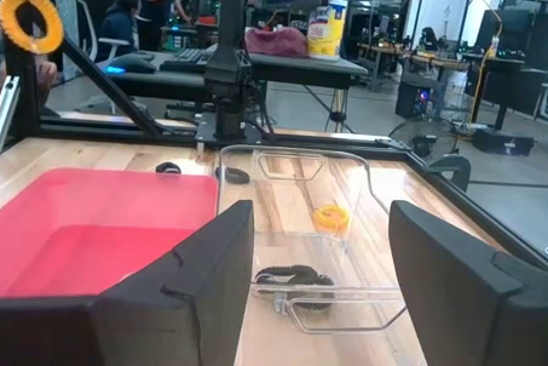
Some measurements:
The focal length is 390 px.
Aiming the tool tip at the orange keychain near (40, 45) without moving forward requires 19.7 cm left and 2.7 cm up.
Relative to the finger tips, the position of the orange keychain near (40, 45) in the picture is higher.
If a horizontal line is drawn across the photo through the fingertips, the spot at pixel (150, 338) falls below it.
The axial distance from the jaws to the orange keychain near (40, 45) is 20.5 cm.
